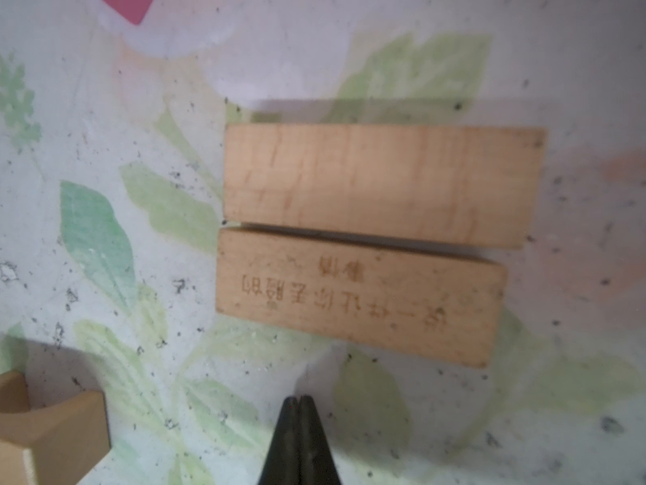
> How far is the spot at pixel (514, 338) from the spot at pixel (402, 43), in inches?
roughly 3in
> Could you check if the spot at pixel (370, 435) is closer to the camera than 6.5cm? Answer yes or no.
no
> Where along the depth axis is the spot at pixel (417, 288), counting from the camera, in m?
About 0.07m.
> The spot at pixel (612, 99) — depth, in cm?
The spot at pixel (612, 99) sits about 7cm away.
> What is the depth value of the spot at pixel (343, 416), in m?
0.09m or so.
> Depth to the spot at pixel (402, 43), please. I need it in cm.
The spot at pixel (402, 43) sits about 8cm away.
